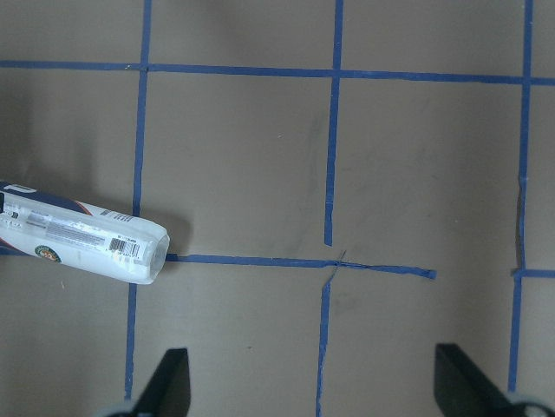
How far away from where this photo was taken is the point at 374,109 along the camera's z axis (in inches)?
19.83

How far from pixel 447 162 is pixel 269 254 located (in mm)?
252

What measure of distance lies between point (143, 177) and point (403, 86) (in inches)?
13.64

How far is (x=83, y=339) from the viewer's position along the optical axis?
520 millimetres

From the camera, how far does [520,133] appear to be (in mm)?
502

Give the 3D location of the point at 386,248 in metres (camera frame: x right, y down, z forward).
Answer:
(0.136, 0.048, 0.510)

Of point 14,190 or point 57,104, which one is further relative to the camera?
point 57,104

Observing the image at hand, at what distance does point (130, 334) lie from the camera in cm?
51.9

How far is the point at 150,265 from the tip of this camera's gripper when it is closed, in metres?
0.33

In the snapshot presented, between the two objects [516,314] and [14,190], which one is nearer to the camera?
[14,190]

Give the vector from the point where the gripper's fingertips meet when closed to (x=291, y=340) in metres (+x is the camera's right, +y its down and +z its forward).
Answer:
(0.005, 0.110, 0.356)

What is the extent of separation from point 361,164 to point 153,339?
0.35 m

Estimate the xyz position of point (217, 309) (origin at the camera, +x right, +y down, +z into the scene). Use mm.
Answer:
(-79, 128, 516)

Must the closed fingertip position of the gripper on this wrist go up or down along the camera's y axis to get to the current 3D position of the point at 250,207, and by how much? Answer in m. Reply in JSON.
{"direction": "up", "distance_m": 0.061}

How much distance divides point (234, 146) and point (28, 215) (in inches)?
9.66

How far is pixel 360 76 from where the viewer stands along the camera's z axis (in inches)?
19.78

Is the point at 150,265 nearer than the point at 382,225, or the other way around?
the point at 150,265

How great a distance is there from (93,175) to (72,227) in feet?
0.31

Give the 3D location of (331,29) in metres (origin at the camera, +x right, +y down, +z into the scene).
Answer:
(0.066, -0.224, 0.501)

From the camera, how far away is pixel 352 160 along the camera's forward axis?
506mm

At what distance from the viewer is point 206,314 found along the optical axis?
1.694ft

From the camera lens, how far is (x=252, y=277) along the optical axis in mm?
514

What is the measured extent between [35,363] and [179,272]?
0.23m

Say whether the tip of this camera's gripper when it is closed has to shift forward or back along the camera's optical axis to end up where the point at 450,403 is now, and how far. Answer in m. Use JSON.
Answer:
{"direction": "back", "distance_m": 0.028}

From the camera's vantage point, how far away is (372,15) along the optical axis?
0.50 m
